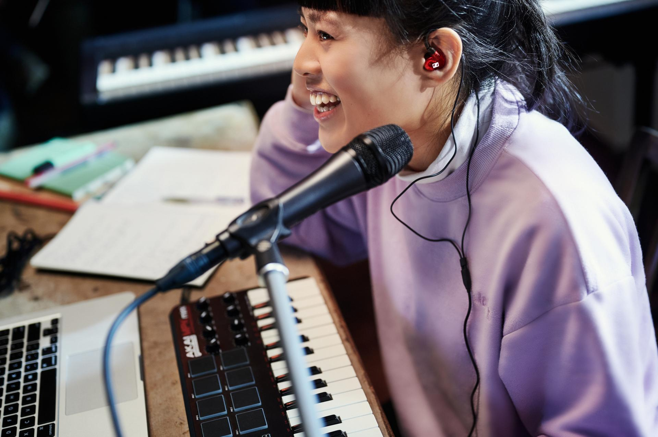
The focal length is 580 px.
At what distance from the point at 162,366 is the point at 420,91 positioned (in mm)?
529

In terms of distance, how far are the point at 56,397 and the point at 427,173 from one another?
60 cm

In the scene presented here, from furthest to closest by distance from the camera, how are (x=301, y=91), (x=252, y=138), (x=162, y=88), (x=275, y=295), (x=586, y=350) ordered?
1. (x=162, y=88)
2. (x=252, y=138)
3. (x=301, y=91)
4. (x=586, y=350)
5. (x=275, y=295)

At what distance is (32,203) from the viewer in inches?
48.3

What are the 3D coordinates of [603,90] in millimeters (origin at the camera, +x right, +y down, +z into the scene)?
(1237, -575, 2590)

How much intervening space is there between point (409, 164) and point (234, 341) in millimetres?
382

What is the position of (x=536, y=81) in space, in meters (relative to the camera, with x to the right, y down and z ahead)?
(0.31, -0.20, 0.86)

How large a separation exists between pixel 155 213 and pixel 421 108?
61cm

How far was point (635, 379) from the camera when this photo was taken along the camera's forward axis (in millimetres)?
725

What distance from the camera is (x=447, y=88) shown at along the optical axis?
31.8 inches

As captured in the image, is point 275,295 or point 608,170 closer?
point 275,295

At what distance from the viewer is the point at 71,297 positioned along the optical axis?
968 mm

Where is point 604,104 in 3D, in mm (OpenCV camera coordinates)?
(1248, -516, 2609)

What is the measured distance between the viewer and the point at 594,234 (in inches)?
28.6

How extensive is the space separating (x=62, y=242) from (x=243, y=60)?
100cm

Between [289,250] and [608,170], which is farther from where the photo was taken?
[608,170]

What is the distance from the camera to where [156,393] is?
0.78 meters

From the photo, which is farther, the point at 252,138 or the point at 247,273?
the point at 252,138

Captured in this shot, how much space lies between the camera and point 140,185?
1.26 m

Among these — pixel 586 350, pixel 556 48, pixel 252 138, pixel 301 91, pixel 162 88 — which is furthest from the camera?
pixel 162 88

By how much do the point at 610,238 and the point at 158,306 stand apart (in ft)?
2.21

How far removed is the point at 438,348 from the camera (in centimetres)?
96

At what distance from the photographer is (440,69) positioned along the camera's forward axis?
759 mm
